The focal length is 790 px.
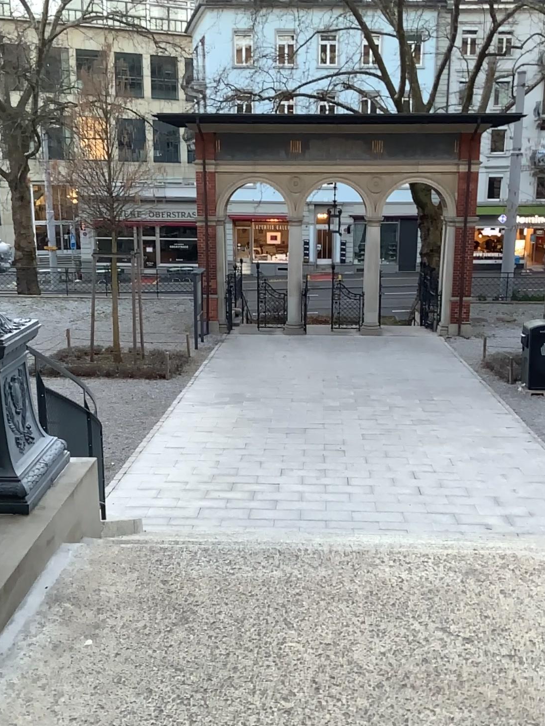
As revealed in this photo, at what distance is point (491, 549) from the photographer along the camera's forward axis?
11.3ft

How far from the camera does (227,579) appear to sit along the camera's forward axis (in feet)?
10.5

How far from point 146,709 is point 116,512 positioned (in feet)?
5.76

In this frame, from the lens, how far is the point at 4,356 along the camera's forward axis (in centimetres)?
356

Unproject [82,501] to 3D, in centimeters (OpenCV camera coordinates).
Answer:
(-92, 67, 383)

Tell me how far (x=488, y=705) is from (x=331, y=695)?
1.57 feet

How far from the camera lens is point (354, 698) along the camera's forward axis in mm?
2455

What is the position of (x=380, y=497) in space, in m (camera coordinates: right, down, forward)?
(0.60, 0.75, 4.35)

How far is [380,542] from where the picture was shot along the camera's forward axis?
140 inches

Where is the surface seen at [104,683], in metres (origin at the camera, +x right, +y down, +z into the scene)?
(-0.53, 1.02, 2.54)

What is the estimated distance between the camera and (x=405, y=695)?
247 cm

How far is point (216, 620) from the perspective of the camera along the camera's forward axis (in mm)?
2906

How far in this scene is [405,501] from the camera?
4288 millimetres

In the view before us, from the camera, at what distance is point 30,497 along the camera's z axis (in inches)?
136
